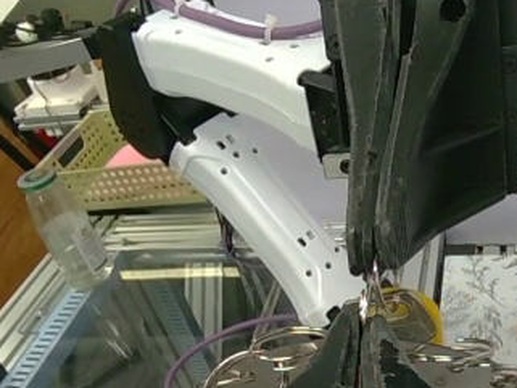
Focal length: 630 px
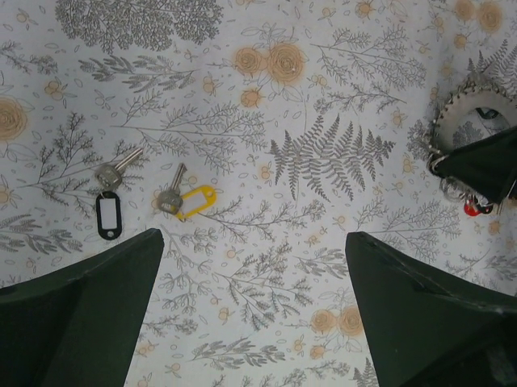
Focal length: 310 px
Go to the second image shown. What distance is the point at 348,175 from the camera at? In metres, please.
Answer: The point at 348,175 sits about 0.367 metres away.
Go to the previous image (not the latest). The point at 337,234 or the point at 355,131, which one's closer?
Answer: Looks like the point at 355,131.
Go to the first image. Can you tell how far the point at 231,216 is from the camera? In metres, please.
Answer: Maybe 0.535 metres.
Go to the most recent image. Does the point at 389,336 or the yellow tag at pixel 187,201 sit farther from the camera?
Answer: It's the yellow tag at pixel 187,201.
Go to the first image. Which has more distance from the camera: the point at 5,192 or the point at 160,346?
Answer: The point at 5,192, it's more distant.
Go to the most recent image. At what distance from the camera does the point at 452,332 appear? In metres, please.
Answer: 0.069 metres or so.
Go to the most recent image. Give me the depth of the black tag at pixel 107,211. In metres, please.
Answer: 0.305 metres or so.
